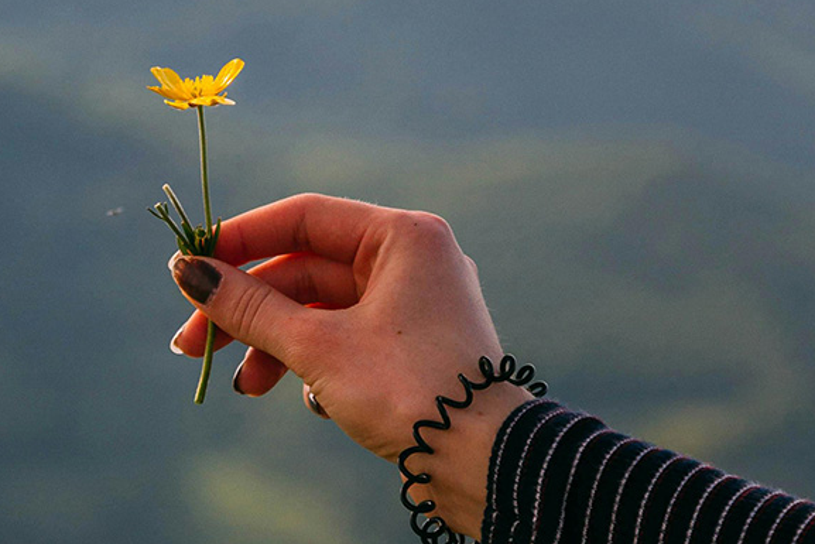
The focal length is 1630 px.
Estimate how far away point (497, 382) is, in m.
0.528
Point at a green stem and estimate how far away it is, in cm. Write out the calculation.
Position in the image: (209, 228)
Endpoints: (199, 106), (199, 401)
Size in the image = 401 − 106 = 295 px
True size ≈ 10.8 cm
Distance from the camera = focal length × true size ÷ size in the image = 1630 × 10.8 ÷ 295 = 59.7 cm
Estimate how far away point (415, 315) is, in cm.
54.2
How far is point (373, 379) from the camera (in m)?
0.534
